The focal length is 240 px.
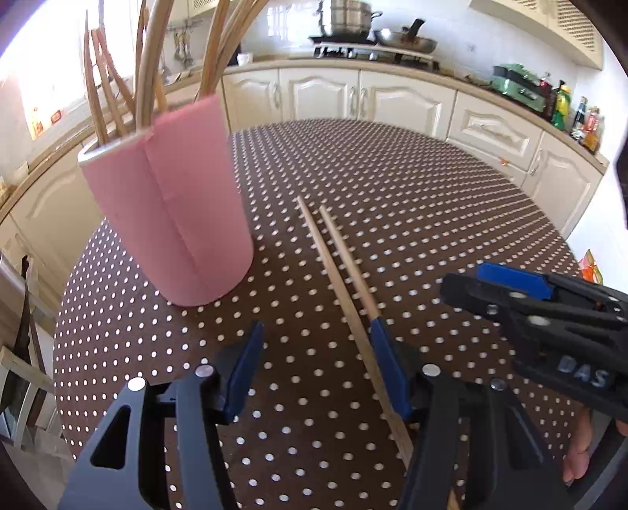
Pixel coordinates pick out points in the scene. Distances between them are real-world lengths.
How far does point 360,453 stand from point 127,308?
163 mm

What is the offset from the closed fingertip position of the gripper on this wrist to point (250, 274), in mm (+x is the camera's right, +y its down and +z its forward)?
(-40, -27, 16)

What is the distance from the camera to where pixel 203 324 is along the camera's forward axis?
12.3 cm

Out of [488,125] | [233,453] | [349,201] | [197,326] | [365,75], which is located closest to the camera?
[233,453]

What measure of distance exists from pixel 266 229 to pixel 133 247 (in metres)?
0.095

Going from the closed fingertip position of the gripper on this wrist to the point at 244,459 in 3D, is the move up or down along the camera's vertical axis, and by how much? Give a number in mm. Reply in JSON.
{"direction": "down", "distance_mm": 51}

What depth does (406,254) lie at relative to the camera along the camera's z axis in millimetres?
156

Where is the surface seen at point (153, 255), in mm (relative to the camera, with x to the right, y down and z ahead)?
(-82, -4, 101)

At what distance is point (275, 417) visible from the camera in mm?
91

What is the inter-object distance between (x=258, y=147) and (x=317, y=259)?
20.2 centimetres

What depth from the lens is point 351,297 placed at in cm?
13.3

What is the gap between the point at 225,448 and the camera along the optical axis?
78 millimetres

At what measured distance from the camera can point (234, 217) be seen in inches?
4.97

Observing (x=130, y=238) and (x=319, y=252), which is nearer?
(x=130, y=238)

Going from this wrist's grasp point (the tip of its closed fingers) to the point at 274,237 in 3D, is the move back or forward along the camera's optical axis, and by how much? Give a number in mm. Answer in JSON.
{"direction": "forward", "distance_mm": 37}

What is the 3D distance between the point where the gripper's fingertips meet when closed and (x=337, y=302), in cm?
1.8

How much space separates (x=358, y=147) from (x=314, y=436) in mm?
292

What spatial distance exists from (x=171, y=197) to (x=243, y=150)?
0.215 m

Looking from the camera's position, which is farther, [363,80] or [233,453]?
[363,80]

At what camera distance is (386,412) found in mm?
91

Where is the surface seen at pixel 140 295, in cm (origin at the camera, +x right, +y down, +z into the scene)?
(-12.1, 2.3, 13.3)

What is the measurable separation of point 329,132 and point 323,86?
32.67 inches

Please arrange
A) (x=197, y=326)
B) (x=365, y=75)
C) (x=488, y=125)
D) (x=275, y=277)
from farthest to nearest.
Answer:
1. (x=365, y=75)
2. (x=488, y=125)
3. (x=275, y=277)
4. (x=197, y=326)

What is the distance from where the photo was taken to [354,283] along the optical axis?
14.0cm

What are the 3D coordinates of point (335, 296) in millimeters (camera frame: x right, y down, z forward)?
(11, 19, 135)

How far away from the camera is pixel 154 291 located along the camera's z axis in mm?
137
